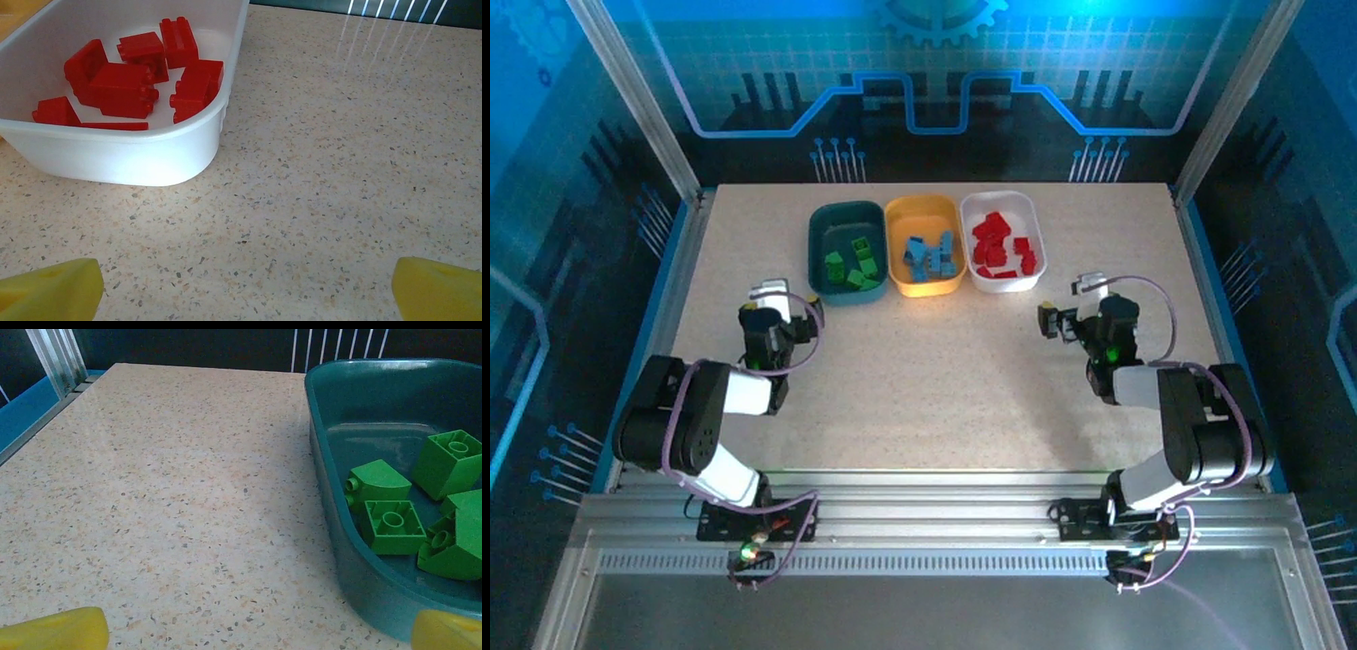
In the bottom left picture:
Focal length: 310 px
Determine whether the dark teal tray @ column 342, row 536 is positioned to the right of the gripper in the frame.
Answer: yep
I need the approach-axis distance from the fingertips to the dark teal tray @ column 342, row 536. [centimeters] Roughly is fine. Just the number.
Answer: 6
